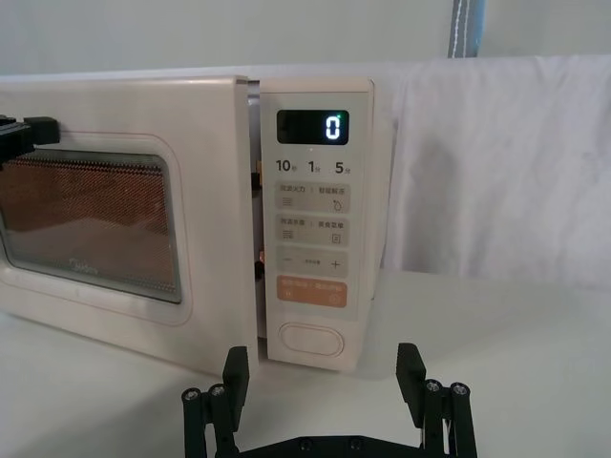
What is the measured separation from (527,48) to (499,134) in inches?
9.97

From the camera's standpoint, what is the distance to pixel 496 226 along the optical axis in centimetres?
59.5

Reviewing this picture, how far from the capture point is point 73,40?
0.909 m

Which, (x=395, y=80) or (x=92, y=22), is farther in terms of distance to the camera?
(x=92, y=22)

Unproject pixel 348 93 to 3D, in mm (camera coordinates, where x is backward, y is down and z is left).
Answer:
(-261, -95, -31)

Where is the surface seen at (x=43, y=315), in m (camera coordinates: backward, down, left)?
(-0.384, 0.087, 0.270)

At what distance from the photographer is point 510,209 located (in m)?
0.584

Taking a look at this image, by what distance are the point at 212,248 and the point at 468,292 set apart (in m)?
0.375

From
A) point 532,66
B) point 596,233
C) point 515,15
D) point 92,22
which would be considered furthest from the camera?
point 92,22

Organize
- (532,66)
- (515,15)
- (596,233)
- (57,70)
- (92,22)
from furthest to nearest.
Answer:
(57,70)
(92,22)
(515,15)
(596,233)
(532,66)

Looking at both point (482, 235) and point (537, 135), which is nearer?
point (537, 135)

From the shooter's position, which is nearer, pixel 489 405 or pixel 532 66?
pixel 489 405

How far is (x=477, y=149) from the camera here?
573 millimetres

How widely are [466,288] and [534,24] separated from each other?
0.514 metres

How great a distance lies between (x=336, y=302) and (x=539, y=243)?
44.1 centimetres

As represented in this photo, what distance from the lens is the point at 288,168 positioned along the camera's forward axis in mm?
287

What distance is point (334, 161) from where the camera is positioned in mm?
277

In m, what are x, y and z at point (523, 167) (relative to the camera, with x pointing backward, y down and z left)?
(-0.563, -0.096, -0.330)

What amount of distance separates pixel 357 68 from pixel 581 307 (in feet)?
1.493

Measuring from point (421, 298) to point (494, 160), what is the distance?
25.3cm

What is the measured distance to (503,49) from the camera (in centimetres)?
69.2

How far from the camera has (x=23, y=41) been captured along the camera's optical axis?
0.946m

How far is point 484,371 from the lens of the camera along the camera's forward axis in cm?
35.4
